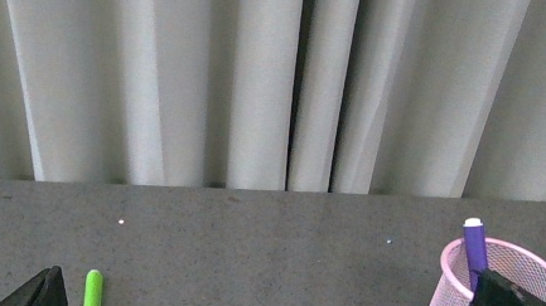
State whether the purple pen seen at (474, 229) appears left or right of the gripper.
Right, judging by the image.
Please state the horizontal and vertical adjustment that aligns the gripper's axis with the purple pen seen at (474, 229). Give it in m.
Go 0.200 m to the right and 0.166 m down.
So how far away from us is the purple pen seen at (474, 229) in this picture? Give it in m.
0.407 m from the camera.
